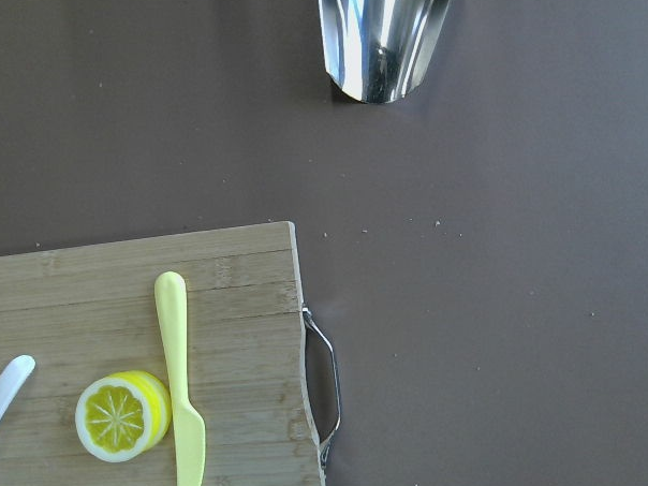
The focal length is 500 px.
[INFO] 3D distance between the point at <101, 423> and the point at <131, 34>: 28.8 centimeters
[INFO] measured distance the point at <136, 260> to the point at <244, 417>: 13.8 centimeters
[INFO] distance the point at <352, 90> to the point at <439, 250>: 12.9 centimeters
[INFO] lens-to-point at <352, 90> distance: 34.9 centimeters
